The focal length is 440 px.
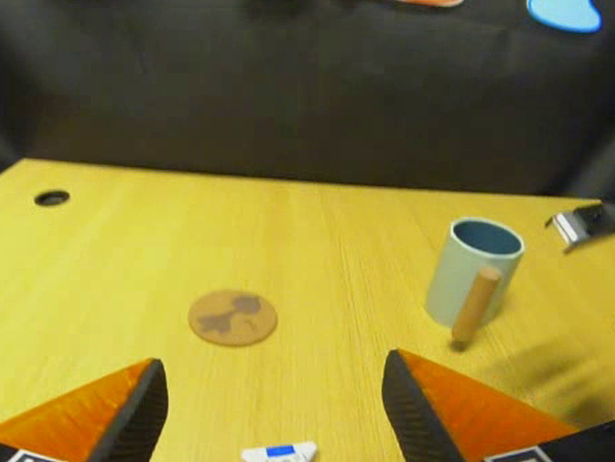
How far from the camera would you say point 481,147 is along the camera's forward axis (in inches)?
26.32

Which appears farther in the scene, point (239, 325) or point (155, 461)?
point (239, 325)

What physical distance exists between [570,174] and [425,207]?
335mm

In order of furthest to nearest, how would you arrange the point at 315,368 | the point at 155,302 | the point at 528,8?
the point at 528,8
the point at 155,302
the point at 315,368

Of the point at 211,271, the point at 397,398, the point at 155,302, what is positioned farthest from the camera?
the point at 211,271

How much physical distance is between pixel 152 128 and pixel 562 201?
2.462 ft

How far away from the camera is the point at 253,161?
66.7 centimetres

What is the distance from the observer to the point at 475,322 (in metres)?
0.35

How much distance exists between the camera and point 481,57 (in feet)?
1.89

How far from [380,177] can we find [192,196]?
0.30 m

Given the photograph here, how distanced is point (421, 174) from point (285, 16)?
1.169ft

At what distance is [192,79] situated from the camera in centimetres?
57.7

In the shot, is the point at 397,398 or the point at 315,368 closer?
the point at 397,398

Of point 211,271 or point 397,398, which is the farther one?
point 211,271

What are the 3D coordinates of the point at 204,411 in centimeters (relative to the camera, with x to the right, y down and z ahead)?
(-7.4, 15.5, 29.5)

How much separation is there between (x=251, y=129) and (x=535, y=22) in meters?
0.50

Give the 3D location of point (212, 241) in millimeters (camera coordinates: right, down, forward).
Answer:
(-113, 15, 510)

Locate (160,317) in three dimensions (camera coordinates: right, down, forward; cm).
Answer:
(-13.4, 9.4, 38.1)

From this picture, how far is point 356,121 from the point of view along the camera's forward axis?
0.64 m

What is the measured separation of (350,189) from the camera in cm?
68.9

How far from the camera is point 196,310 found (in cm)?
39.1

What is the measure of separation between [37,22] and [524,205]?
0.87 meters

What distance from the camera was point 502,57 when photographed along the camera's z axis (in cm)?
57.5
